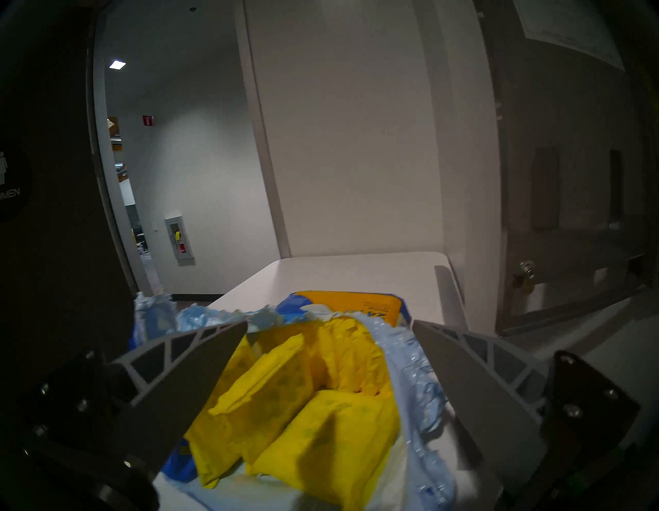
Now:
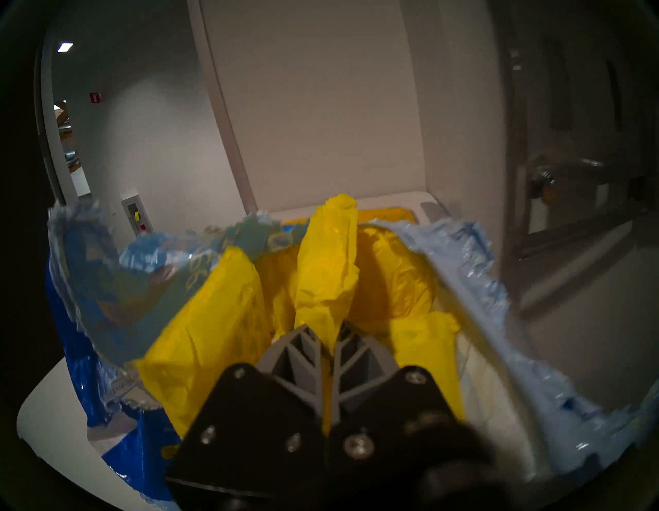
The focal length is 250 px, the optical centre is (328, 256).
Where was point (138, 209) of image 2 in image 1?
[180, 229]
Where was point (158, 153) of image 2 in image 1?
[204, 180]
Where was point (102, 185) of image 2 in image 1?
[148, 203]
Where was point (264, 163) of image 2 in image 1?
[300, 214]
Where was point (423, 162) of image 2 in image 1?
[442, 224]
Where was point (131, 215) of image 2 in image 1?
[172, 233]
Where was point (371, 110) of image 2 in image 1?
[397, 176]
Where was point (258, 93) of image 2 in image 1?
[298, 154]
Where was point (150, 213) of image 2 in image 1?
[191, 235]
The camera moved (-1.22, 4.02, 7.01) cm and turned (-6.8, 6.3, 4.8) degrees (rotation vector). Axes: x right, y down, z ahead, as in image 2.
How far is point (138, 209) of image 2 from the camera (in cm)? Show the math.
In image 1: (180, 229)
Lens distortion: too large to triangulate
Estimated depth ≈ 258.0 cm
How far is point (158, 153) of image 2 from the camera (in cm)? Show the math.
In image 1: (204, 180)
Lens distortion: too large to triangulate
Estimated depth ≈ 227.7 cm
